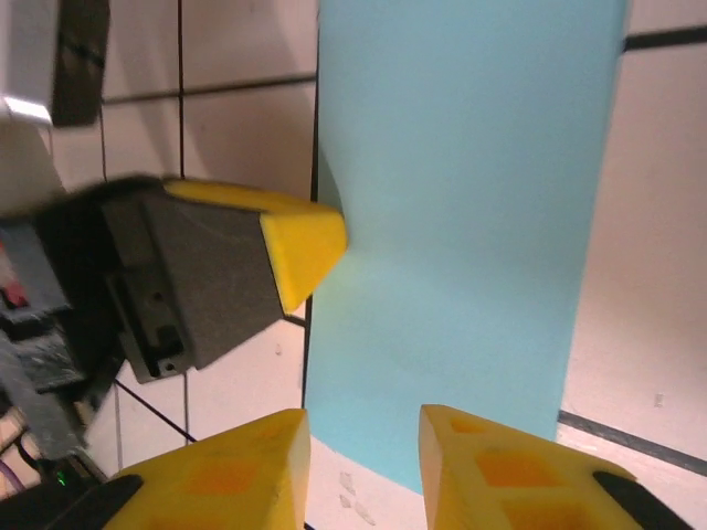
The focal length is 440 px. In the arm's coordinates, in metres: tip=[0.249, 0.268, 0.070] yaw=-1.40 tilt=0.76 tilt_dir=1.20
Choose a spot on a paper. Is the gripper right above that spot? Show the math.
Paper: pixel (464, 200)
Where the gripper would land: (481, 361)
Gap right in the picture ≈ -0.005 m
Gap up in the picture ≈ 0.052 m
Picture right, in the arm's axes = (cos(yaw), sin(yaw)) = (cos(-1.40), sin(-1.40)) = (0.170, -0.985)
Picture up, in the arm's axes = (-sin(yaw), cos(yaw)) = (0.985, 0.170)
Move = gap right * picture right + gap up * picture up = -0.005 * (0.170, -0.985) + 0.052 * (0.985, 0.170) = (0.050, 0.014) m
Target = tip + move = (0.249, 0.268) + (0.050, 0.014) = (0.299, 0.282) m
Length of the move = sqrt(0.050^2 + 0.014^2) = 0.052 m
Lined up (within 0.02 m)? 0.052 >= 0.02, so no
